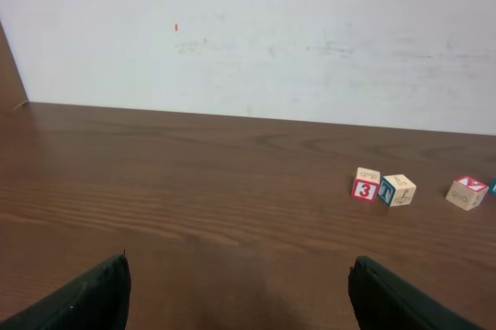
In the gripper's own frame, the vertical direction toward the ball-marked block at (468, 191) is down.
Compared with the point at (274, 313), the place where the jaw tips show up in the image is higher.
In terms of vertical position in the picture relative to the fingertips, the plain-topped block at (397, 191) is further up.
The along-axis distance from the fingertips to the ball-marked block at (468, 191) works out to 10.0 inches.
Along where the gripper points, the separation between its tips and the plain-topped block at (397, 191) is 9.9 inches.
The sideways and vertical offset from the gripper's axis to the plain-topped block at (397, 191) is 7.8 inches right and 4.8 inches down.
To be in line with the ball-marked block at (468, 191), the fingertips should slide 11.5 inches right.
